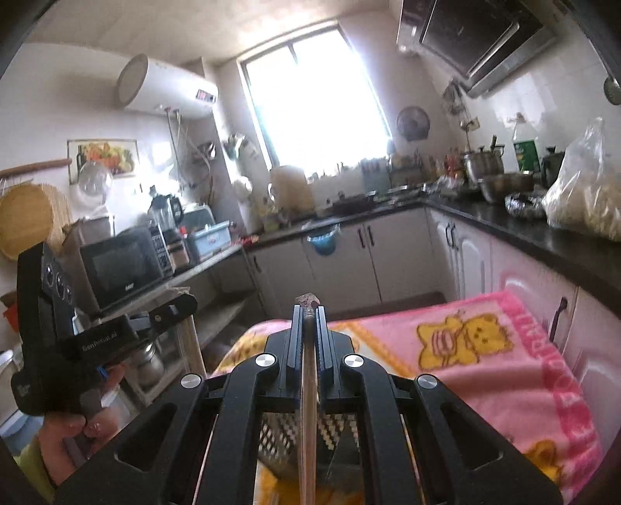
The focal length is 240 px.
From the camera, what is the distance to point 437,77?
1313mm

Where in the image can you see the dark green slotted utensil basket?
(344, 458)

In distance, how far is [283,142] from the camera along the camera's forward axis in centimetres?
205.5

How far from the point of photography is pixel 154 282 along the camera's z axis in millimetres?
916

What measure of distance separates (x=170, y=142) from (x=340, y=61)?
5.527ft

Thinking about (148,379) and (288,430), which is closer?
(288,430)

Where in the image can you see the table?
(505, 357)

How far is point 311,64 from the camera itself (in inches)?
69.37

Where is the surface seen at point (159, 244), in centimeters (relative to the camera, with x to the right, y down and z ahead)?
(-72.0, -5.4, 99.2)

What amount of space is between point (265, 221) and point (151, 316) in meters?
1.98

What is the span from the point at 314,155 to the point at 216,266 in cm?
127.2

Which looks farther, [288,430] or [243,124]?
[243,124]

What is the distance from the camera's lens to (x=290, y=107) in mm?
1941

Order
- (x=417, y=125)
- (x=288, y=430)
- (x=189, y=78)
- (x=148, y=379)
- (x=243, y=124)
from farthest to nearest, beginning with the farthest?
(x=243, y=124) > (x=417, y=125) > (x=189, y=78) > (x=148, y=379) > (x=288, y=430)

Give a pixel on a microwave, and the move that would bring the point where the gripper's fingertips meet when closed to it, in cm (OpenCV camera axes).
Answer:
(120, 264), offset (-77.6, 0.3, 63.3)

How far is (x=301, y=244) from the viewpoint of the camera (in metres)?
1.57

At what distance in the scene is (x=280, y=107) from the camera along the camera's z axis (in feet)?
6.45

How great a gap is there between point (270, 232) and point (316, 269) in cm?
60.0

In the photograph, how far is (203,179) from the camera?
5.865 ft

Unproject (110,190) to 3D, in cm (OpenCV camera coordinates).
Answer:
(-112.1, -36.4, 96.6)
